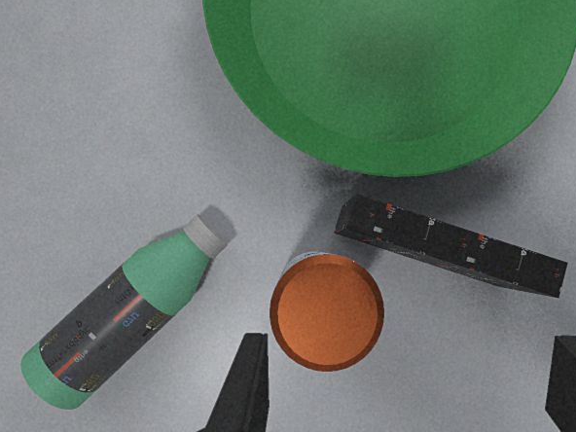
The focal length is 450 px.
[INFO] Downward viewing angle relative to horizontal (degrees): 86 deg
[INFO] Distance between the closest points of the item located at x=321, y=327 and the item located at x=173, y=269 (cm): 4.2cm
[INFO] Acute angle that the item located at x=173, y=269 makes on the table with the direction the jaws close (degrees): 44 deg
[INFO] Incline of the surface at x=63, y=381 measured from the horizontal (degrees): 21 deg
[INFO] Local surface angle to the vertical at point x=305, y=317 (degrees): 90 deg
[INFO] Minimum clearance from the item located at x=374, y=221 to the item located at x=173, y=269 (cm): 7.7cm
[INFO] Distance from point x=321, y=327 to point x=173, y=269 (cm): 12.8cm
